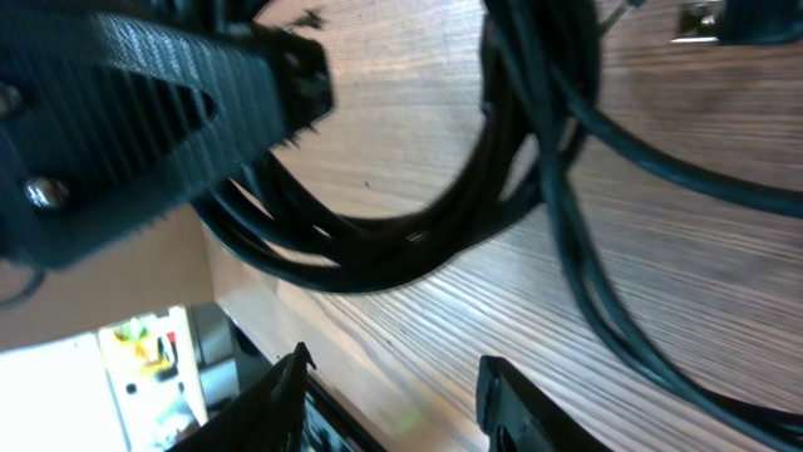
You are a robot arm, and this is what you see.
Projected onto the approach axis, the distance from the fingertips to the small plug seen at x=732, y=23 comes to 0.085 m.
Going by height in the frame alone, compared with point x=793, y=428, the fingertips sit higher.
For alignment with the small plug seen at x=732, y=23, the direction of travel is right.
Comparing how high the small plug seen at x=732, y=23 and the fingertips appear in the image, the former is higher.
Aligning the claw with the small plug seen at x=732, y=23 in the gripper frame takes 0.116 m to the right and 0.077 m up.
